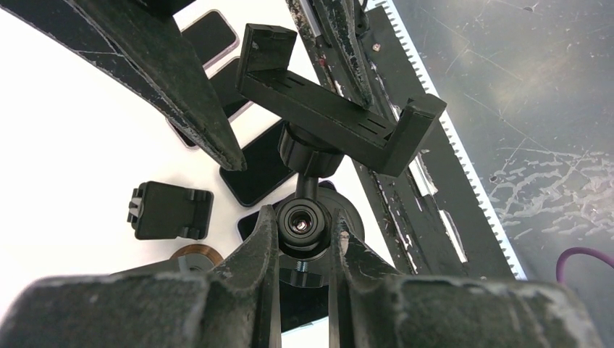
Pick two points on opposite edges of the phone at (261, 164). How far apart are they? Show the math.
Real span ~ 7.5 cm
Edges: (247, 145), (278, 185)
Span in the image = sqrt((278 - 247)**2 + (185 - 145)**2) = 51 px
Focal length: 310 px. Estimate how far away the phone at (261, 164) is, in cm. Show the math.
Depth = focal length * real span / span in the image = 310 * 7.5 / 51 = 45.6 cm
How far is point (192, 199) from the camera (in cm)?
43.6
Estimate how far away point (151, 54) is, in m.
0.103
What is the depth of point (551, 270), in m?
0.393
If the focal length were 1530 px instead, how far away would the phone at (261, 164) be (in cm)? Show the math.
Depth = focal length * real span / span in the image = 1530 * 7.5 / 51 = 225.0 cm
